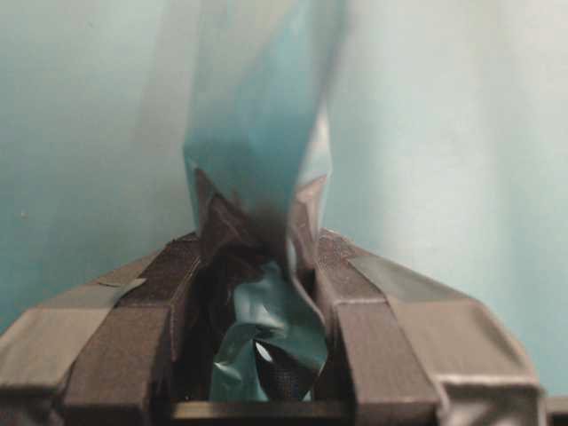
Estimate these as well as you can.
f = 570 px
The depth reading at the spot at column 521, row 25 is 5.8 inches.
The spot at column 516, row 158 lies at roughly 5.6 inches from the camera.
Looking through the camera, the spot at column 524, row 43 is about 5.8 inches away.
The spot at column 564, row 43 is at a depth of 5.8 inches.
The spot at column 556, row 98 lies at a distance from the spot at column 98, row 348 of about 5.0 inches.
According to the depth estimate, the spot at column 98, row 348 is 2.7 inches from the camera.
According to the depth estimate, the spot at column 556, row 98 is 5.6 inches from the camera.
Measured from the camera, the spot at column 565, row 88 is 5.6 inches away.
